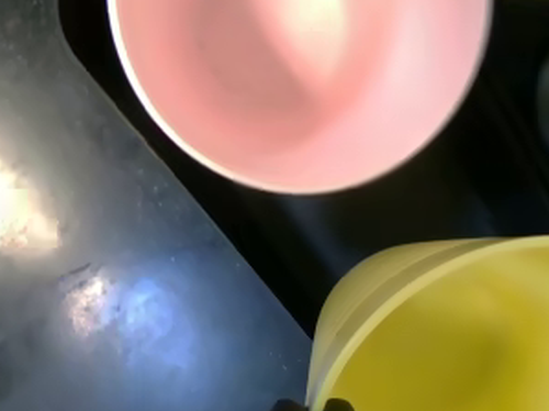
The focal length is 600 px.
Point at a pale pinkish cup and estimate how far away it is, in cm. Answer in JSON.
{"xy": [302, 28], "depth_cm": 19.3}
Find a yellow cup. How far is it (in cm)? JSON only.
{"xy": [542, 364], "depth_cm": 15.4}
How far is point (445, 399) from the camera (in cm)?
16.9
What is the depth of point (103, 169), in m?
0.207
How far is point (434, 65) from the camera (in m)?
0.135
